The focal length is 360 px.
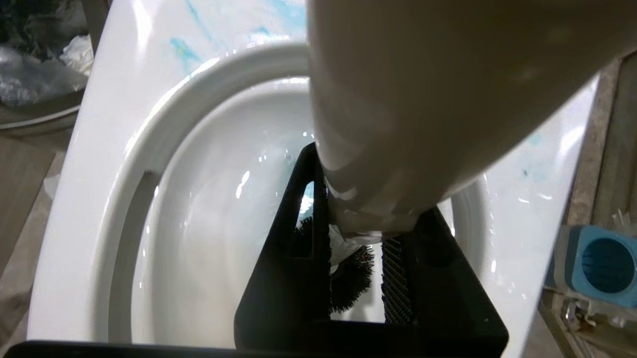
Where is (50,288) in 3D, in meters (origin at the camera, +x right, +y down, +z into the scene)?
(-0.194, 0.079, 0.260)

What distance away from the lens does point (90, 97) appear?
0.28 metres

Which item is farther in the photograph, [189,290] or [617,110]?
[617,110]

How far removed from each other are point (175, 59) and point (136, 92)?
41mm

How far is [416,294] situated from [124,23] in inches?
12.38

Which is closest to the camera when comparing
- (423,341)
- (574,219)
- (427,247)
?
(423,341)

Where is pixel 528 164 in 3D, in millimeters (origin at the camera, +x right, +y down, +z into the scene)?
(172, -12, 294)

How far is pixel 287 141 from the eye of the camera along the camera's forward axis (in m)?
0.44

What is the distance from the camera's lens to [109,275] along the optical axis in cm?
28.2

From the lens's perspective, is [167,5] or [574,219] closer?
[167,5]

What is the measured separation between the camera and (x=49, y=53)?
1.763 feet

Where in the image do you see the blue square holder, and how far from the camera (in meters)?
(601, 263), 0.546 meters

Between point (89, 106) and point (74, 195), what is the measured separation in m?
0.07

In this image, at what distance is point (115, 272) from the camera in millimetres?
288

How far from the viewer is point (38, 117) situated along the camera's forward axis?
0.40 m

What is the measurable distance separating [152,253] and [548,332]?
71.9 cm

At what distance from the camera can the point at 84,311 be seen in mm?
261

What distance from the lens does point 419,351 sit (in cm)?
6.7
